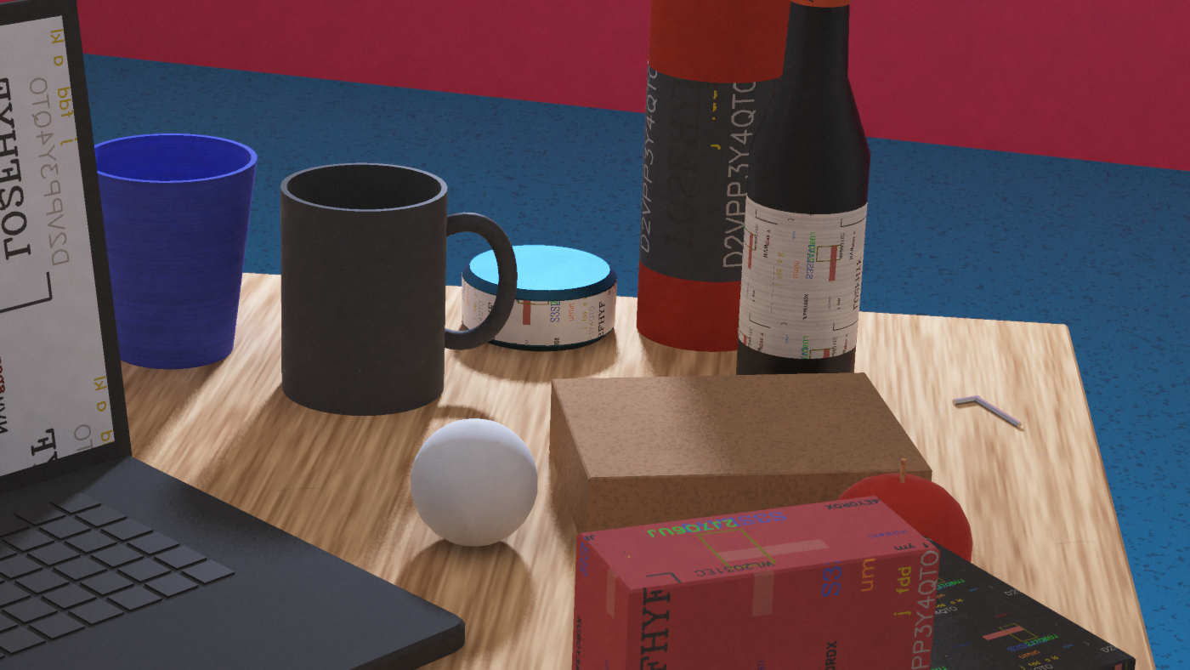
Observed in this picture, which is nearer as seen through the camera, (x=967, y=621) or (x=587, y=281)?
(x=967, y=621)

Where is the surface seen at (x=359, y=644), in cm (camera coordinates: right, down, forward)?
(-9.4, 12.4, 102.5)

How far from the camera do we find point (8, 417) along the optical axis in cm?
114.7

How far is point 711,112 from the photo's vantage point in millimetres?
1344

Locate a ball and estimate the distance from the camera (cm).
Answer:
(474, 482), 111.2 cm

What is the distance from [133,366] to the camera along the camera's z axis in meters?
1.34

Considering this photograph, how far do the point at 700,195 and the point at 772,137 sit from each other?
12.0 centimetres

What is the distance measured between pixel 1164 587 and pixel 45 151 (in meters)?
1.95

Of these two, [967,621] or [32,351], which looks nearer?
[967,621]

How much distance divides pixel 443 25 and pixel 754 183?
3495 mm

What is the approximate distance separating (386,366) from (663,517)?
0.21m

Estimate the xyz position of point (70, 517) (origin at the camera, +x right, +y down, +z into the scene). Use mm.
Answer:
(-231, 80, 1127)

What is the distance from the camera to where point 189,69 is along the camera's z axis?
4.83 metres

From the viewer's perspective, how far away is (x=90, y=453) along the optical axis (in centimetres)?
118.2

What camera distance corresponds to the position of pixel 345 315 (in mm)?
1267

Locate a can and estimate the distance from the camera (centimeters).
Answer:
[546,298], 136.7 centimeters

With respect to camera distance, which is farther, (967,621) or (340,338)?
(340,338)

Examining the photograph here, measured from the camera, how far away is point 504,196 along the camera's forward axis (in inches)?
162.78

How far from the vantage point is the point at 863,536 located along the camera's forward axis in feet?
2.36
